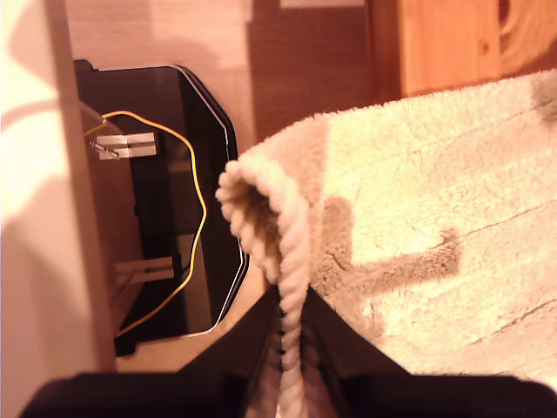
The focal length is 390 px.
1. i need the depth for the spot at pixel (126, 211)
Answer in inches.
28.7in.
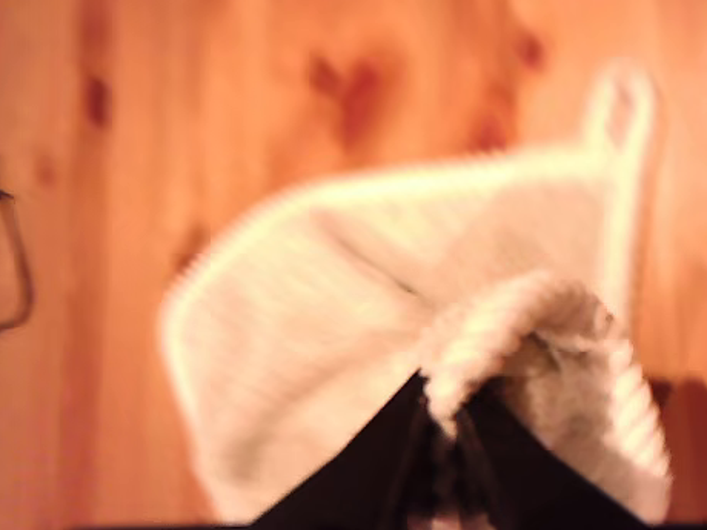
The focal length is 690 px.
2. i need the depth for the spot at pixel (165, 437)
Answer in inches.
15.1in.
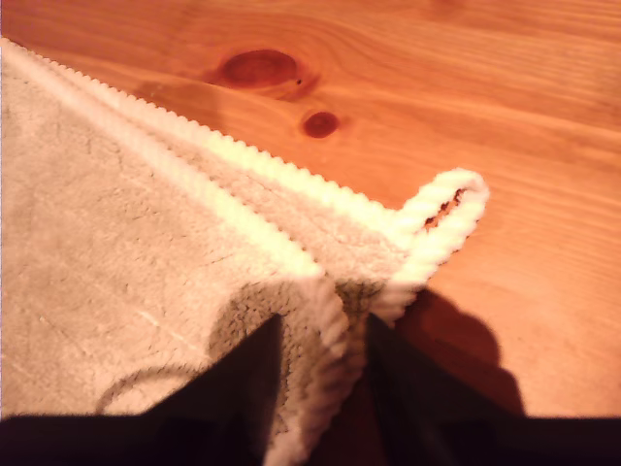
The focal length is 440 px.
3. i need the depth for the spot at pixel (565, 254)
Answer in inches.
5.8in.
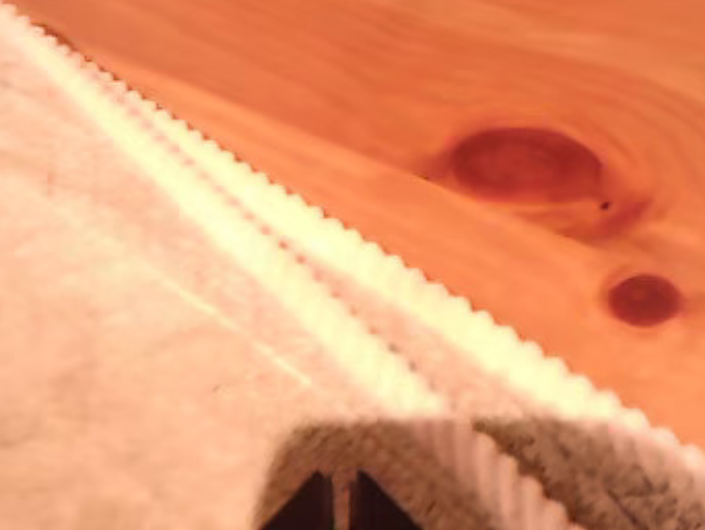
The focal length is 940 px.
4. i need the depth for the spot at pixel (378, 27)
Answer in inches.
9.8in.
